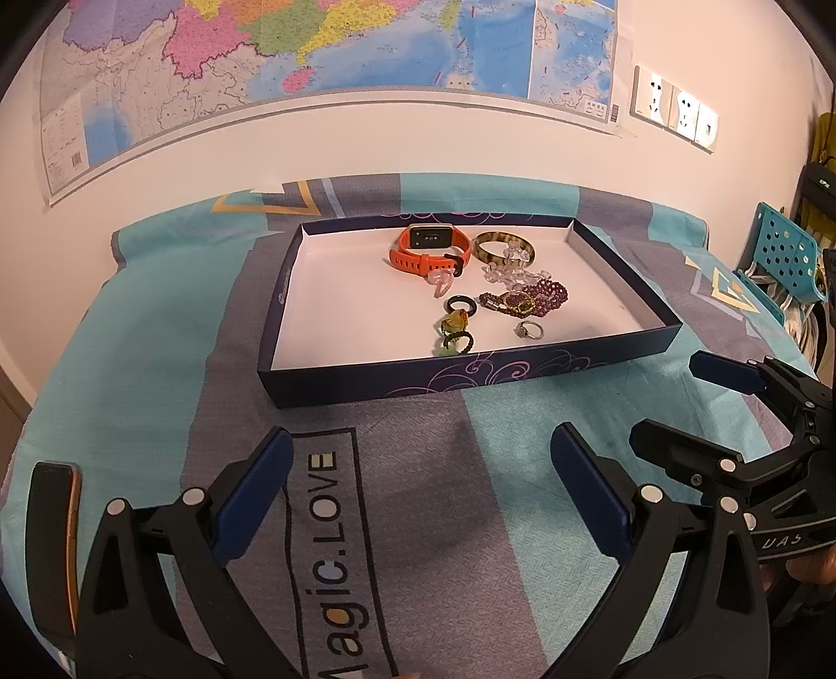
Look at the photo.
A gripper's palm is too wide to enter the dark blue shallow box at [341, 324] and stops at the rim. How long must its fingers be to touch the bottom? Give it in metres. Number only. 0.029
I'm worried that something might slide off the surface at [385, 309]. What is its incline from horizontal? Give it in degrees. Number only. 0
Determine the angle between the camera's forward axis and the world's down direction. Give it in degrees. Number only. 45
